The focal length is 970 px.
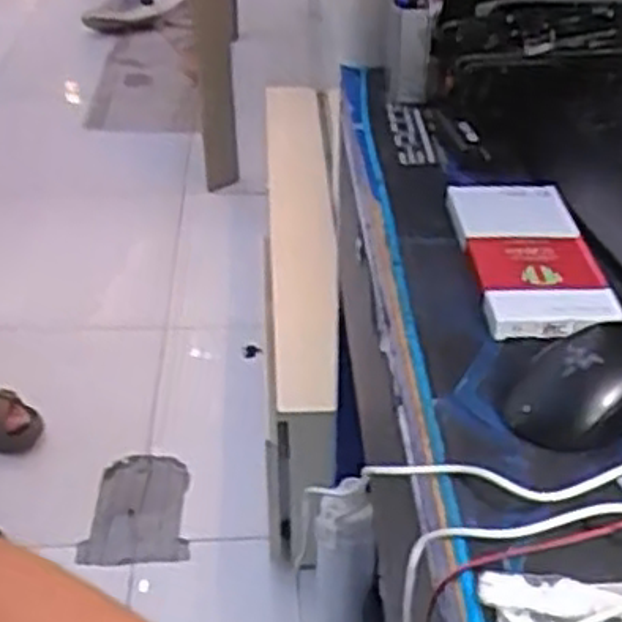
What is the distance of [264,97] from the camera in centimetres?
267.6

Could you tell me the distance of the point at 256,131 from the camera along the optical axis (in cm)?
280.0

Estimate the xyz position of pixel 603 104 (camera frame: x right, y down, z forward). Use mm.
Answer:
(254, -177, 844)

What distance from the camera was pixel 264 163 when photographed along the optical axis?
8.962 ft

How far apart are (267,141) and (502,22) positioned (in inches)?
75.26

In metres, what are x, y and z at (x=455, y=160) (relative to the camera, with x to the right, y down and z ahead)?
(0.125, -0.127, 0.839)

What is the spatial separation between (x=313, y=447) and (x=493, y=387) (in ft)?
2.796

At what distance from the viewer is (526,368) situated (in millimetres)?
539

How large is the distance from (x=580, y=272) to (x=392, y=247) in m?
0.142

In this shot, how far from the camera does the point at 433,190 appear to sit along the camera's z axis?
0.795m

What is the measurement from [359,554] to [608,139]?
0.696 metres

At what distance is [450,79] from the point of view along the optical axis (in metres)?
0.897

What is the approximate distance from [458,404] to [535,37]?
0.426 meters

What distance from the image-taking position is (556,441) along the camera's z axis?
516mm

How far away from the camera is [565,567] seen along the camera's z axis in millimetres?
435

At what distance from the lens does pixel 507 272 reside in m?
0.666

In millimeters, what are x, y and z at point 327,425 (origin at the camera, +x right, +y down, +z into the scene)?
(24, 162, 1353)
